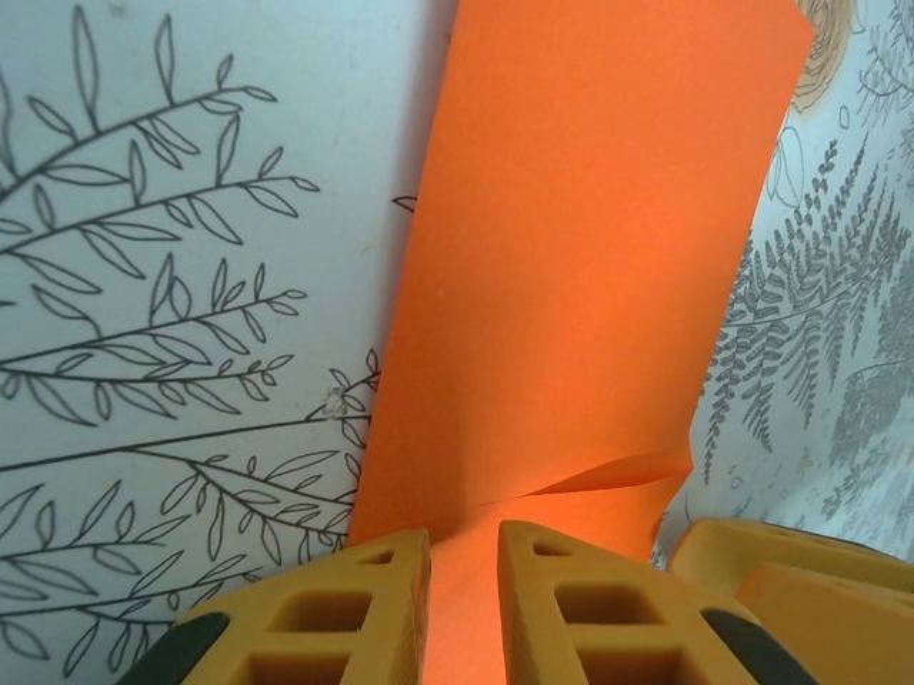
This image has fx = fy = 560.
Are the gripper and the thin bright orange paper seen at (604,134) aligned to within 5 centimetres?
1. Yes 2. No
2
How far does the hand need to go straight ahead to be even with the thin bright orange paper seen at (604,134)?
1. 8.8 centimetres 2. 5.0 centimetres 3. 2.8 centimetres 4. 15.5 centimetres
3
